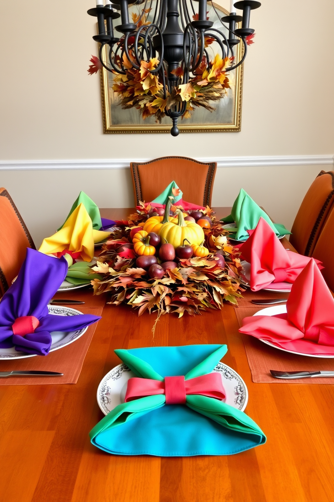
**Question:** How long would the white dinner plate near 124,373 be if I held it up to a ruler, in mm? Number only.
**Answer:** 318

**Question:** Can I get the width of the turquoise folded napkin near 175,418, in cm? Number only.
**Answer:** 29.6

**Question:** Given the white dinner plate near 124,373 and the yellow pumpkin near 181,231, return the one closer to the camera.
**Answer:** white dinner plate

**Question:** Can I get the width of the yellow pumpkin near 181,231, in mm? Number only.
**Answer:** 130

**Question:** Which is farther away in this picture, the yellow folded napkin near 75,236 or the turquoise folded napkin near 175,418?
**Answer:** yellow folded napkin

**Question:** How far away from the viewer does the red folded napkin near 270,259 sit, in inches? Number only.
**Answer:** 68.1

